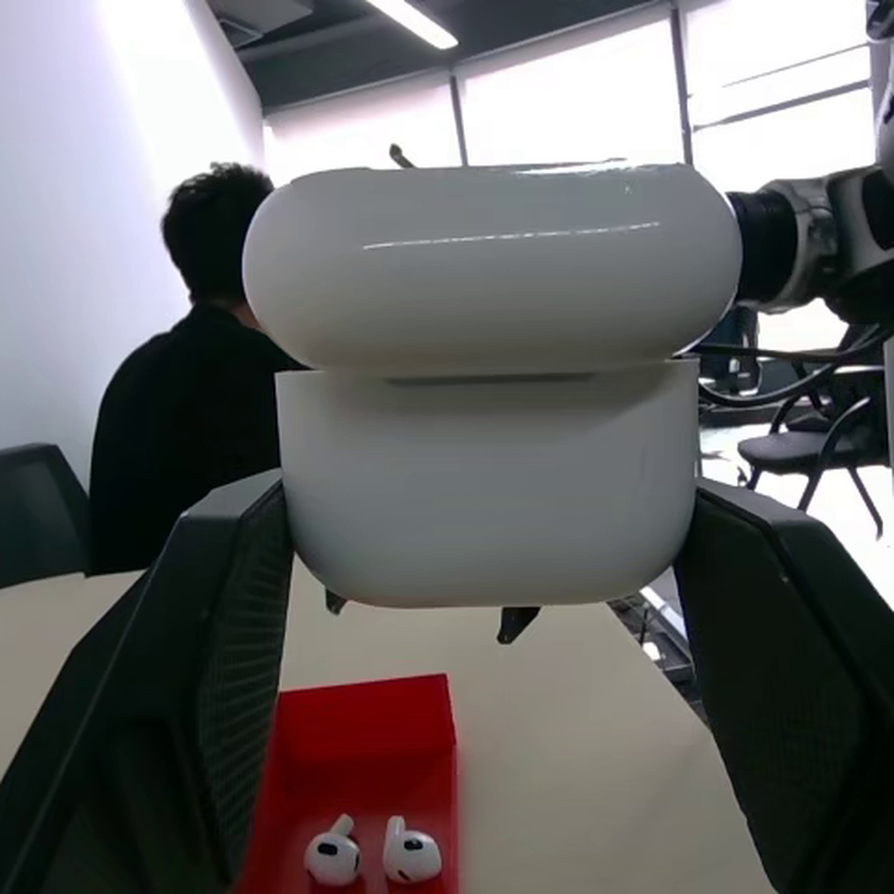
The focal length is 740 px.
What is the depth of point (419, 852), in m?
0.27
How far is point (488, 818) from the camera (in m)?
0.32
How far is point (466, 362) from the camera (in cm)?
7.8
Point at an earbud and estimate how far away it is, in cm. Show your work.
Pixel: (332, 855)
Edges: (306, 850), (358, 850)
Apparent size = 358 − 306 = 52 px
Real size ≈ 2.0 cm
Depth = focal length × real size ÷ apparent size = 740 × 2.0 ÷ 52 = 28.5 cm
